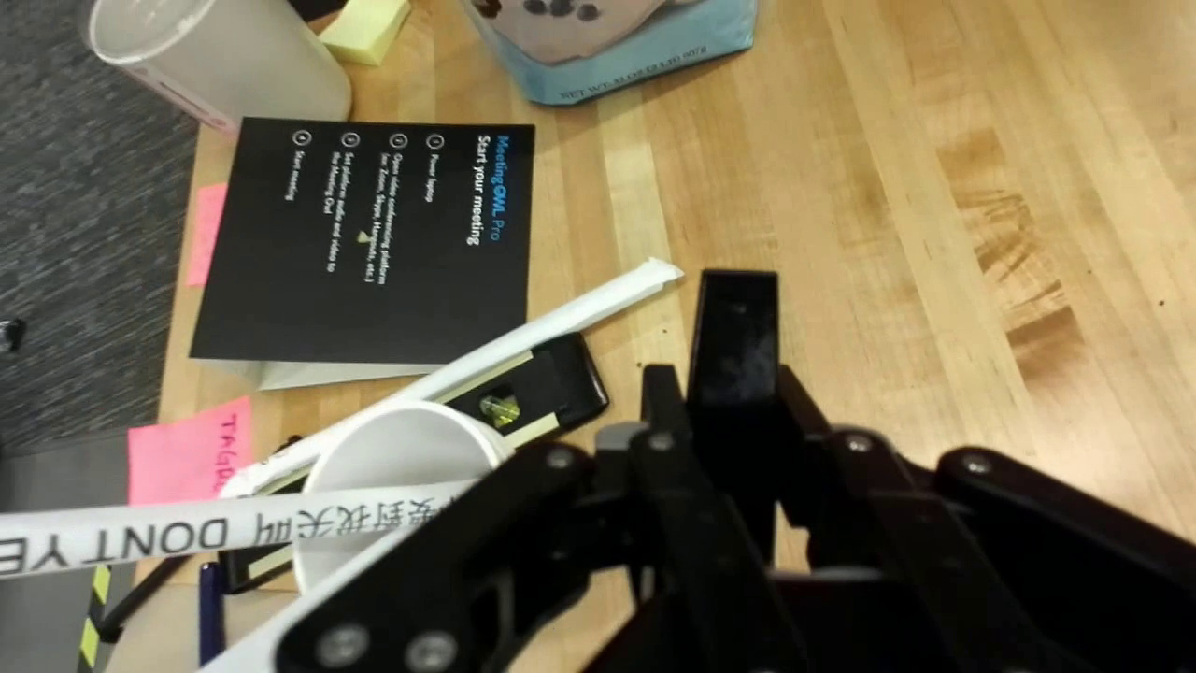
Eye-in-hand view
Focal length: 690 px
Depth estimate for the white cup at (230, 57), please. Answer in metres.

Somewhere near 0.383 metres.

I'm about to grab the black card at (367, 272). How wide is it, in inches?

That'd be about 6.8 inches.

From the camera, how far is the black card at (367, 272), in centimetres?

37.7 centimetres, roughly.

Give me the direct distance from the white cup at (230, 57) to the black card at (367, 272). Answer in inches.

Roughly 5.7 inches.

